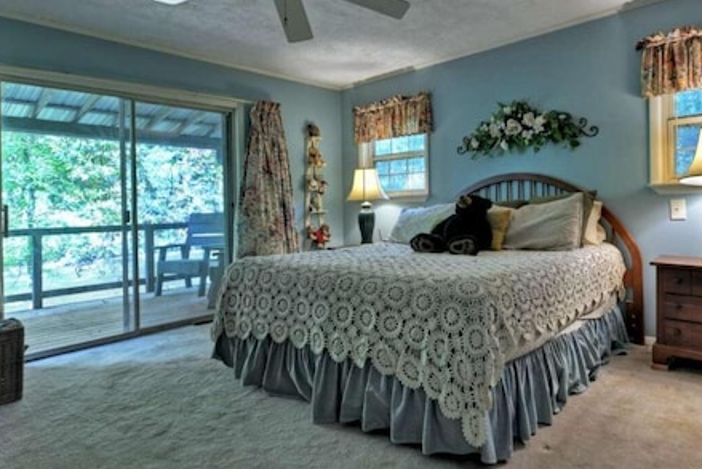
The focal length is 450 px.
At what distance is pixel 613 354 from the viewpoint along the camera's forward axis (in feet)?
9.74

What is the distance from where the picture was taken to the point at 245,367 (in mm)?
2876

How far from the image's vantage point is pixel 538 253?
2.75 metres

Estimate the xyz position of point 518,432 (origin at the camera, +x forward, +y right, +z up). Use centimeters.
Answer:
(203, 76, -88)

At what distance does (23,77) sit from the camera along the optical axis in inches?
144

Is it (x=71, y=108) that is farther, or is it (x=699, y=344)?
(x=71, y=108)

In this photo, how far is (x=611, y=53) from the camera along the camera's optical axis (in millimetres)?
3109

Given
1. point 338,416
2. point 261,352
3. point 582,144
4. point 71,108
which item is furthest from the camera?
point 71,108

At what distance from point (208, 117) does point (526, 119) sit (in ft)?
10.2

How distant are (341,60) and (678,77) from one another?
9.70 ft

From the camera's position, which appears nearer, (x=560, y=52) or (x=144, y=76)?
(x=560, y=52)

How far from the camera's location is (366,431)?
222cm

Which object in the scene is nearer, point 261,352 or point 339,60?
point 261,352

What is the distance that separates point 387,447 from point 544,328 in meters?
0.90

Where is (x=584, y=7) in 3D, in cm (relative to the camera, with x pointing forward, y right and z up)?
(302, 172, 167)

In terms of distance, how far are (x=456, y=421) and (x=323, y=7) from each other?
2836 mm

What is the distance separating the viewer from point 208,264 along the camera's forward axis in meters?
4.83

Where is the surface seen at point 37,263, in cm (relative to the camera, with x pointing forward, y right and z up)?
(395, -241, -20)

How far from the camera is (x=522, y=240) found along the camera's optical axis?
3056 mm

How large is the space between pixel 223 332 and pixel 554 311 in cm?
198

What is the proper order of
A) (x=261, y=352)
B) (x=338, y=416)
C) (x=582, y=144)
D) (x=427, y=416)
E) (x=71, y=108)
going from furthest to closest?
(x=71, y=108)
(x=582, y=144)
(x=261, y=352)
(x=338, y=416)
(x=427, y=416)

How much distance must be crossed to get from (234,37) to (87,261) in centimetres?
225

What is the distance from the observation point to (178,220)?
15.0ft
